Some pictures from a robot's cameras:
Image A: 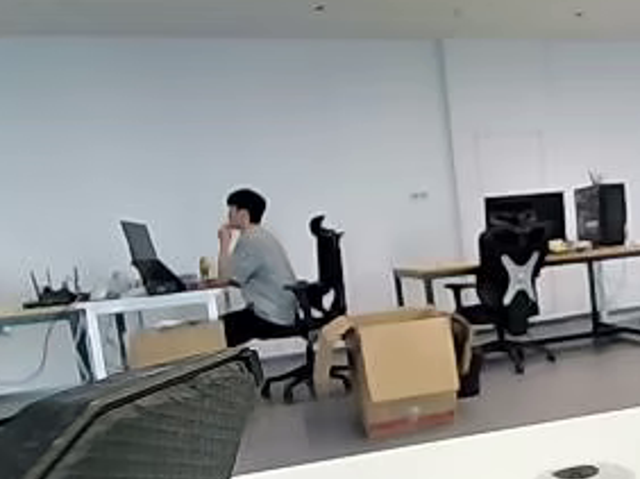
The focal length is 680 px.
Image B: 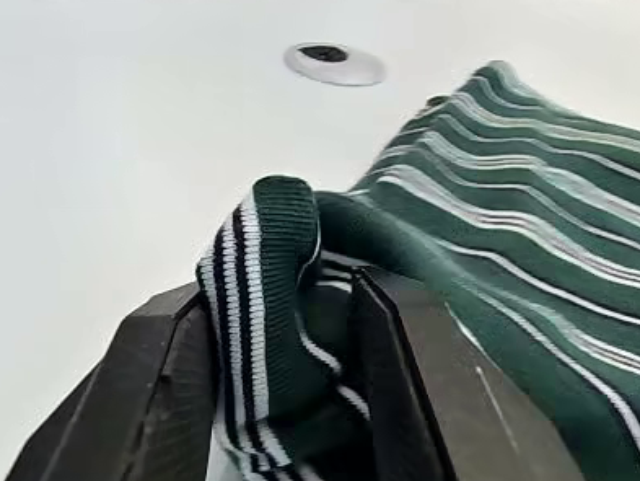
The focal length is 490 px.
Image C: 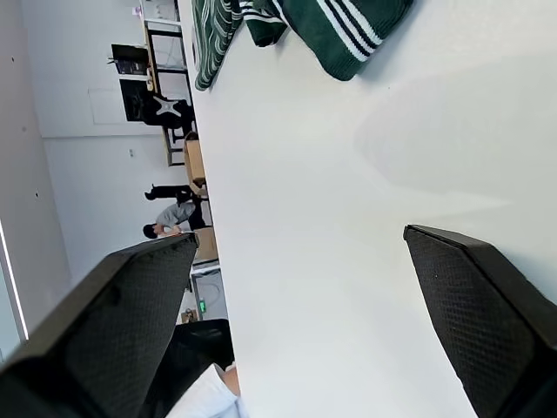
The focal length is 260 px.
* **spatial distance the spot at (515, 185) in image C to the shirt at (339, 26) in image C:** 9 cm.
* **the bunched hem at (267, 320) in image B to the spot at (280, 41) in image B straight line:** 37 cm.
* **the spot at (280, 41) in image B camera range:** 41 cm.
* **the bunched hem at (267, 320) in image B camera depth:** 8 cm.
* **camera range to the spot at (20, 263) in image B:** 19 cm.
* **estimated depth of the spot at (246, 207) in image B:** 9 cm.
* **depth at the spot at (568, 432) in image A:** 54 cm.
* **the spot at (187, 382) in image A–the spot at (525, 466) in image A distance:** 46 cm.
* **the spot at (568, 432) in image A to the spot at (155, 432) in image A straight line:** 54 cm.
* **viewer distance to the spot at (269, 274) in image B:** 9 cm.
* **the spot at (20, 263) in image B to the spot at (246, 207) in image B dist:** 15 cm.
